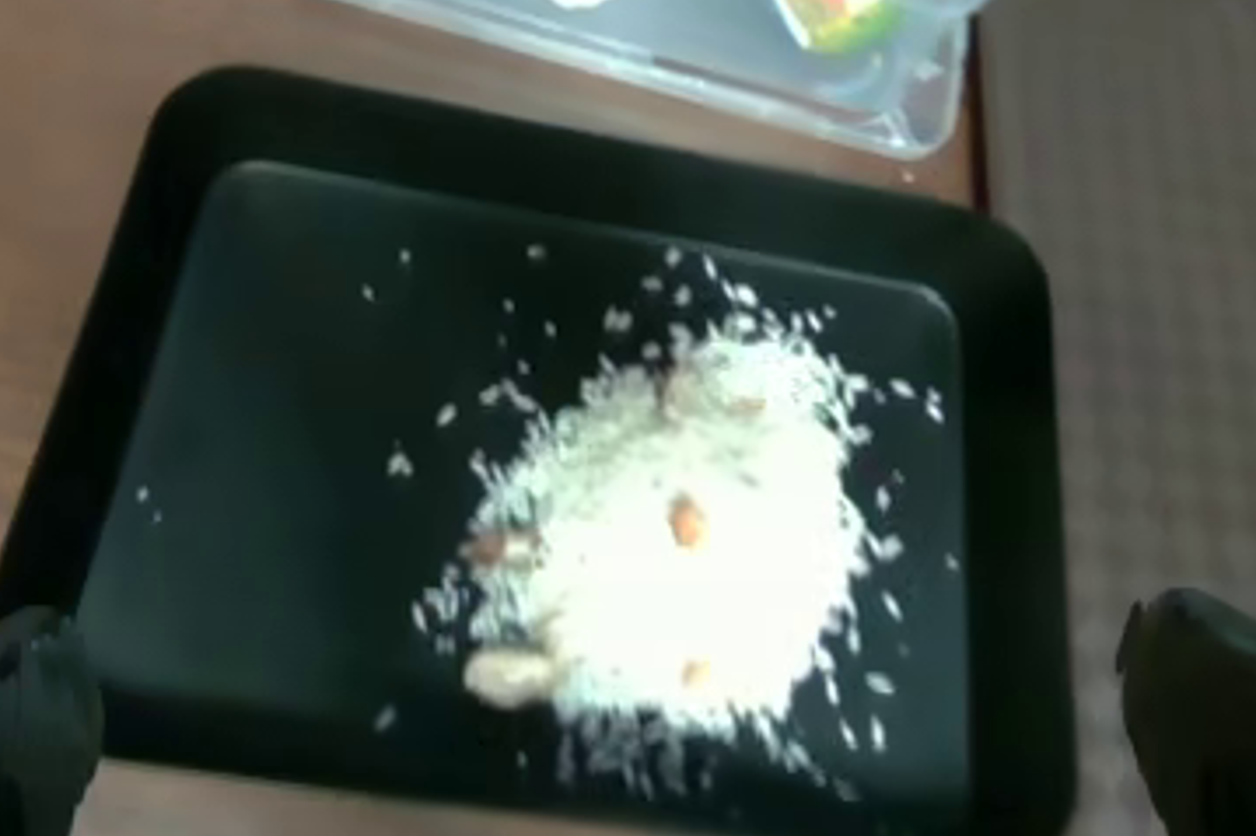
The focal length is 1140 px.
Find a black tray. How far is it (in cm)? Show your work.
Pixel: (323, 295)
Opposite edges: (62, 397), (1057, 533)
Apparent span = sqrt((1057 - 62)^2 + (533 - 397)^2) = 1004 px
Actual span ≈ 27.5 cm
Depth = focal length * actual span / apparent span = 1140 * 27.5 / 1004 = 31.2 cm
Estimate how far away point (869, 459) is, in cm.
35.3
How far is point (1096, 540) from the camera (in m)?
0.35
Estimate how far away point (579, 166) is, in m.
0.36
